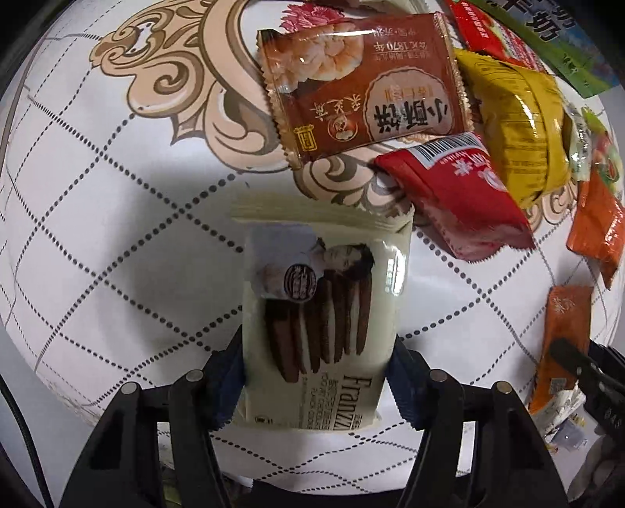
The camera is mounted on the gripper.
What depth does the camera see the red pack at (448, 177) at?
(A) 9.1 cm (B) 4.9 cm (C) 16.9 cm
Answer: A
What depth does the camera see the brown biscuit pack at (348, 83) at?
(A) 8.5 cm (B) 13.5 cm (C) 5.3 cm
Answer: A
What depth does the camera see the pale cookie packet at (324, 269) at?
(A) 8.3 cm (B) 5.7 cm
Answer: A
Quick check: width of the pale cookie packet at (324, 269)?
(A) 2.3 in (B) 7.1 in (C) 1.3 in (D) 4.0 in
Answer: A
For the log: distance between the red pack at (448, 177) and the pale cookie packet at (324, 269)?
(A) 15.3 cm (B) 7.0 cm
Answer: B
